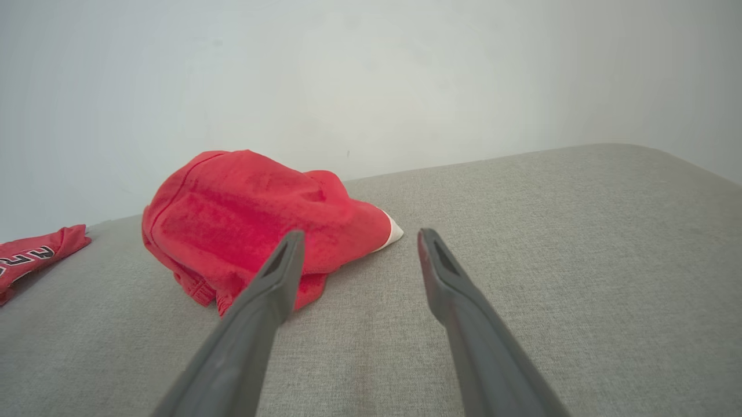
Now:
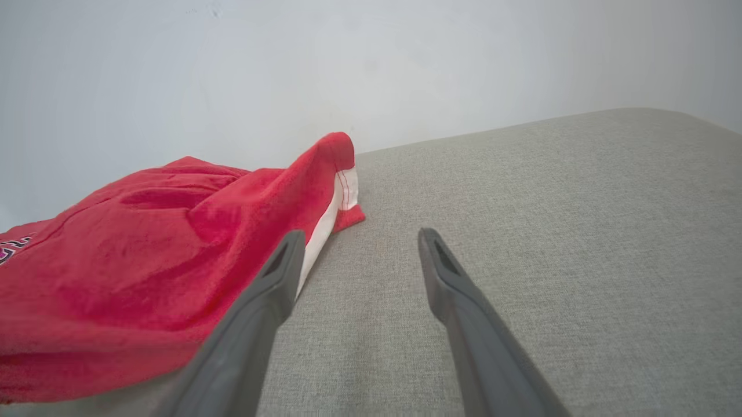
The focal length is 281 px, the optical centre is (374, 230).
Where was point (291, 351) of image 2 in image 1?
[281, 381]
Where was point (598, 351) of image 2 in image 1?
[570, 386]
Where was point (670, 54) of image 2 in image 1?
[648, 92]
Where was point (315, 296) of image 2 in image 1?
[305, 326]
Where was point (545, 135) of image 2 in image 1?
[528, 169]
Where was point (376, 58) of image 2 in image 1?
[371, 89]
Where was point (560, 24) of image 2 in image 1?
[544, 64]
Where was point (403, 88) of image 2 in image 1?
[396, 118]
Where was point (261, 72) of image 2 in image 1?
[261, 98]
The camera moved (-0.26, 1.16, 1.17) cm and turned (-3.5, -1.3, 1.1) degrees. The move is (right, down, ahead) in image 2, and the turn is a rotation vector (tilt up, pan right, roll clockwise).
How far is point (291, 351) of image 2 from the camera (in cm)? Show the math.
In image 1: (281, 381)
Lens distortion: small
With the camera's turn undone = (281, 381) rotated by (3.5, 1.3, -1.1) degrees = (293, 360)
Parallax in y = 360 - 351 = 9 px, too small to triangulate
Depth by eye ≈ 17.5 cm
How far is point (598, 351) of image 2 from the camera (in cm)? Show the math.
In image 1: (570, 386)
Lens distortion: small
With the camera's turn undone = (570, 386) rotated by (3.5, 1.3, -1.1) degrees = (576, 363)
Parallax in x = 576 - 598 = -22 px
Pixels from centre = 576 - 374 = 202 px
Depth = (focal length · move right - pixels from centre · move ahead) / parallax = (281 · (-0.26) - 202 · 1.17) / (-22) = (-73.06 - 236.34) / (-22) = -309.4 / (-22) = 14.1 cm
